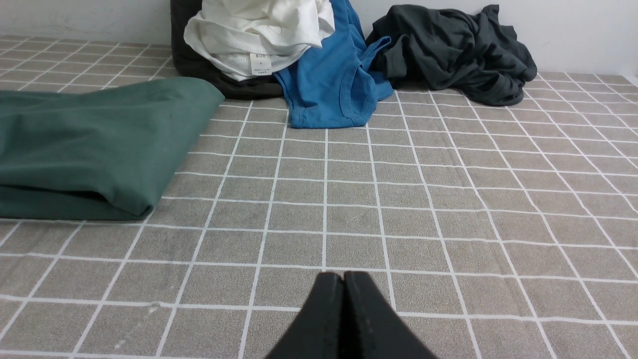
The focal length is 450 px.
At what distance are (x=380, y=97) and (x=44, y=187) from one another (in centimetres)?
39.3

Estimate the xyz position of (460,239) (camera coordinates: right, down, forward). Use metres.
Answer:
(0.106, 0.042, 0.366)

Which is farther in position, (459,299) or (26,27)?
(26,27)

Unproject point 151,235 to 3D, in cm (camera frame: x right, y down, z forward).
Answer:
(-13.5, 3.7, 34.7)

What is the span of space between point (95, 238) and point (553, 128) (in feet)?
1.65

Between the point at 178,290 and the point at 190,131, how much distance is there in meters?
0.17

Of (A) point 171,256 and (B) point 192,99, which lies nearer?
(A) point 171,256

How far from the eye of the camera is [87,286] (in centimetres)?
30.0

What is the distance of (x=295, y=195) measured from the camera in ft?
1.31

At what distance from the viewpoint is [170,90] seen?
1.478ft

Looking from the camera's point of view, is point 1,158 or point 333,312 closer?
point 333,312

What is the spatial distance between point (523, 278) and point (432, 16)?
376 millimetres

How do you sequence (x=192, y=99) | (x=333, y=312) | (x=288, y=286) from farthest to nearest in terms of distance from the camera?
(x=192, y=99) → (x=288, y=286) → (x=333, y=312)

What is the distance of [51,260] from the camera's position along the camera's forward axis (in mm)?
321

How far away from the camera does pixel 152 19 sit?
27.64 inches

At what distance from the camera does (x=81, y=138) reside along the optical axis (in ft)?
1.18

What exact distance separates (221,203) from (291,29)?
255 mm

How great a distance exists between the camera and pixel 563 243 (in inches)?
14.44

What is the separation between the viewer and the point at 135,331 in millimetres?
273

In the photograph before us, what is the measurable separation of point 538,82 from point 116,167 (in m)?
0.59

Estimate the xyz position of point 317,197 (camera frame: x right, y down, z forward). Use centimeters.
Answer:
(-1.0, 0.9, 39.6)

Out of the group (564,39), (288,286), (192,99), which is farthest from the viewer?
(564,39)

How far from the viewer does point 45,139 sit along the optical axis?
36.5 cm
